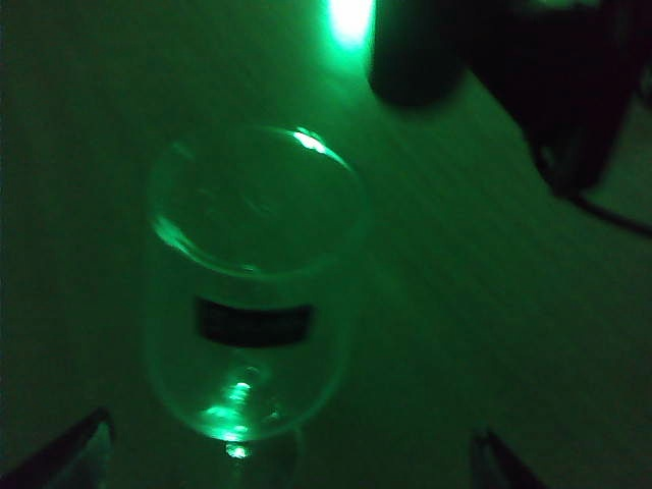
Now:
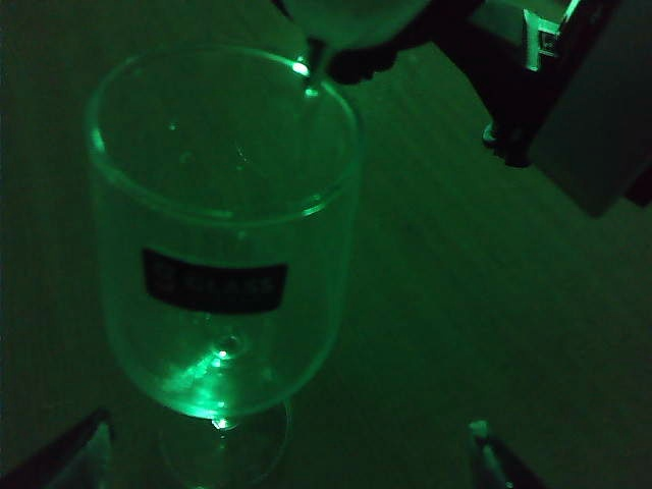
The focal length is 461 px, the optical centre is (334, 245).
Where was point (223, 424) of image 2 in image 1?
[239, 452]
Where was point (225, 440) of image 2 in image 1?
[240, 468]
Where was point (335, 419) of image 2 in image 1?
[342, 446]
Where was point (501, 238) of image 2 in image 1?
[495, 272]
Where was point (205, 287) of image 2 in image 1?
[242, 325]
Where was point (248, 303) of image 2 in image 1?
[275, 337]
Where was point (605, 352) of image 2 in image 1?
[597, 380]
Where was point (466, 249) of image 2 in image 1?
[462, 282]
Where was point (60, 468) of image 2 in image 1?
on the gripper
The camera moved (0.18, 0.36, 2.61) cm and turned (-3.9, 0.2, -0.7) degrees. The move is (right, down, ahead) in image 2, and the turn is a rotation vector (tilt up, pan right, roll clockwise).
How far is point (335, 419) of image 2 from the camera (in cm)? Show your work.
Match in image 1: (342, 446)
Lens distortion: small
Corrected for the turn = (342, 446) rotated by (3.9, -0.2, 0.7) degrees = (338, 410)
Disparity in y = 410 − 419 = -9 px, too small to triangulate
Depth by eye ≈ 28.4 cm
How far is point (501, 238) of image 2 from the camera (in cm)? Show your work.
Match in image 1: (495, 272)
Lens distortion: small
Corrected for the turn = (495, 272) rotated by (3.9, -0.2, 0.7) degrees = (493, 243)
Disparity in x = 493 − 501 = -8 px, too small to triangulate
Depth by eye ≈ 39.5 cm
